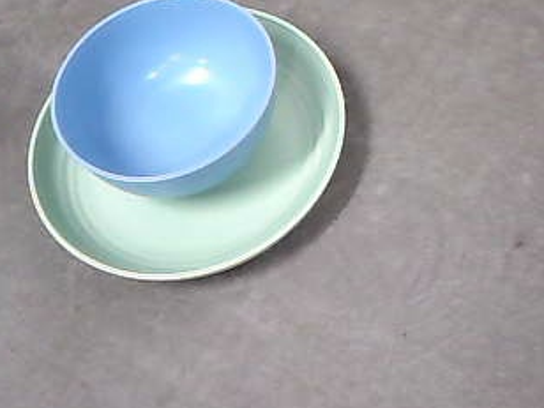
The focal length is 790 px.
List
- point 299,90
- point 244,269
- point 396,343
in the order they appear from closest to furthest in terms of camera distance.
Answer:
point 396,343
point 244,269
point 299,90

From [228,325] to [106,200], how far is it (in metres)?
0.121

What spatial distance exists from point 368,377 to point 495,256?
3.81 inches

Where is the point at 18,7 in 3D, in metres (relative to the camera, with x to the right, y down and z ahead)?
(-0.190, -0.147, 0.607)

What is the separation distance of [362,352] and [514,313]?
82mm

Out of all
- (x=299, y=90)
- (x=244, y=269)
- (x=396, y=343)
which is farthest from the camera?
(x=299, y=90)

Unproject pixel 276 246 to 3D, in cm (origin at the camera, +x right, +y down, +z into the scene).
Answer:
(0.3, 2.5, 46.6)

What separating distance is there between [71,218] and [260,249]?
0.135 meters

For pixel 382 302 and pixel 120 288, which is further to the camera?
pixel 120 288

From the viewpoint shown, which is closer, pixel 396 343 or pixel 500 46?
pixel 396 343

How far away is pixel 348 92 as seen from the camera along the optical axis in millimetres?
513

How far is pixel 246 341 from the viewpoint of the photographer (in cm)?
44.0

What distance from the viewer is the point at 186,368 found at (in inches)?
17.27

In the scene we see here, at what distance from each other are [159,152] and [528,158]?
22.0 centimetres

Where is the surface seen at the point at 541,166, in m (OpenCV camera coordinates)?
(0.153, -0.021, 0.461)

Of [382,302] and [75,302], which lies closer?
[382,302]

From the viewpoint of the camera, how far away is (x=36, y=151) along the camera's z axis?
1.687 ft

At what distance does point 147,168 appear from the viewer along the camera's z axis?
49.3 cm

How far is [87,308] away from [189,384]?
0.083 m

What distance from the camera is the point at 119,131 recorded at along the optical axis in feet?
1.640

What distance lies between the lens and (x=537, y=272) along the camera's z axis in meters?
0.429

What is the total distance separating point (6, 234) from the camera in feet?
1.665

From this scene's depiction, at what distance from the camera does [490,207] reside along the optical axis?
45.3 centimetres
